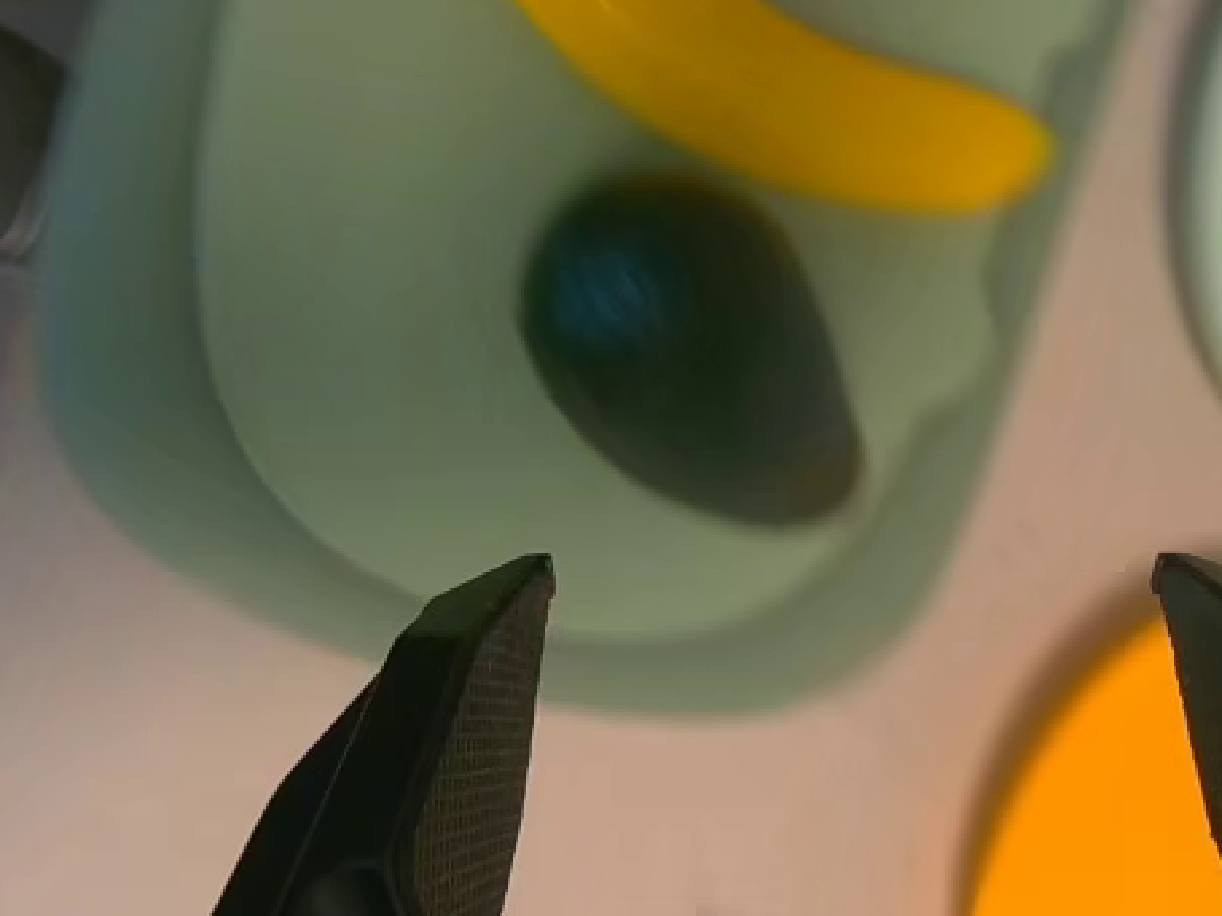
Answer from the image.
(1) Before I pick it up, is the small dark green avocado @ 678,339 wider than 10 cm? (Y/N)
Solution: N.
